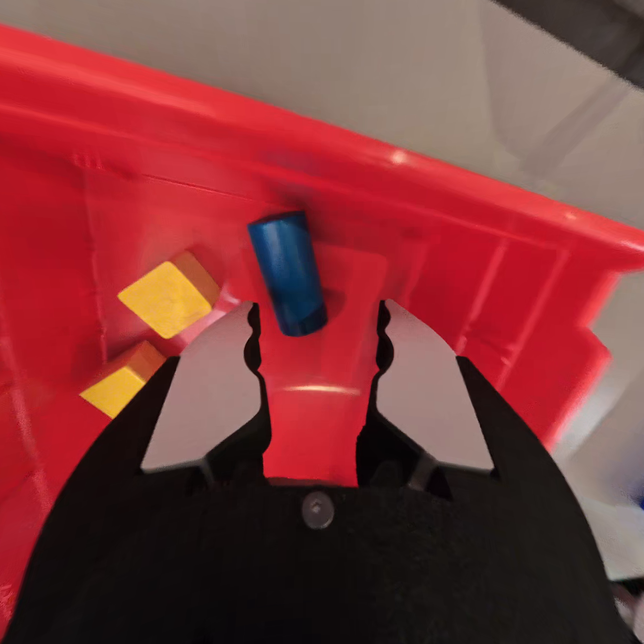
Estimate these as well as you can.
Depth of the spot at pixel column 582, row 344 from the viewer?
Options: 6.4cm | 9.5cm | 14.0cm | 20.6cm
9.5cm
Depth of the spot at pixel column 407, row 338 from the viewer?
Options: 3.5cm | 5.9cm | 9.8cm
9.8cm
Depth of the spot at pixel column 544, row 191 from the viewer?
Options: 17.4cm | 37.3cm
17.4cm
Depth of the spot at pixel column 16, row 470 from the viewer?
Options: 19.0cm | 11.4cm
11.4cm
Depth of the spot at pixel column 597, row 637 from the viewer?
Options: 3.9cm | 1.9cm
3.9cm
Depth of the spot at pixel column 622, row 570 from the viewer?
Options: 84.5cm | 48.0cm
48.0cm
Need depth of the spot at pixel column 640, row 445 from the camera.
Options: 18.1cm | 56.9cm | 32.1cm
32.1cm
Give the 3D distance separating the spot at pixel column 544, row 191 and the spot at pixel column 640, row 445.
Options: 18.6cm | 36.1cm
36.1cm
